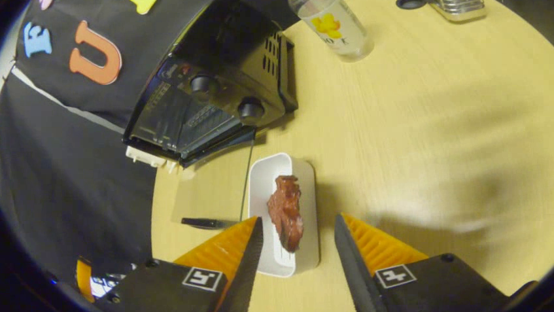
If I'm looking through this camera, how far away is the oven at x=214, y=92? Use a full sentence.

From where the picture was taken, the oven at x=214, y=92 is about 0.212 meters away.

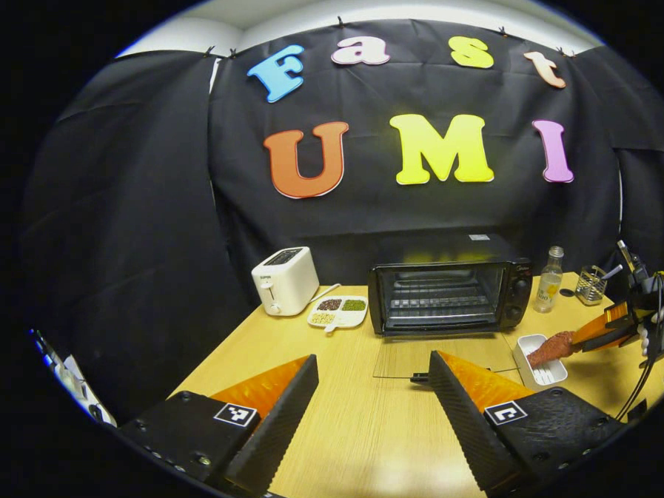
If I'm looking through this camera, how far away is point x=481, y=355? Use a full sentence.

From where the picture was taken, point x=481, y=355 is about 0.345 meters away.

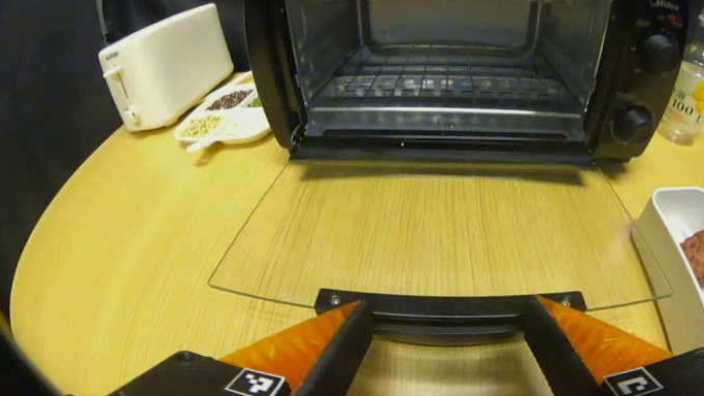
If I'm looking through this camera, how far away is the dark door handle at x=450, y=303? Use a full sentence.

From where the picture was taken, the dark door handle at x=450, y=303 is about 0.150 meters away.

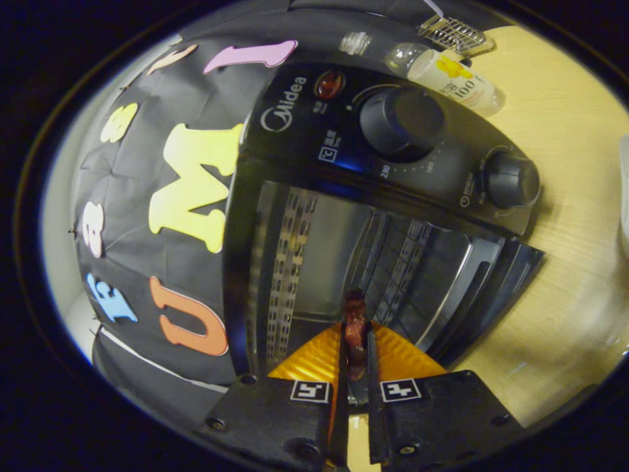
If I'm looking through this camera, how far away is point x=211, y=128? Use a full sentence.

From where the picture was taken, point x=211, y=128 is about 0.416 meters away.

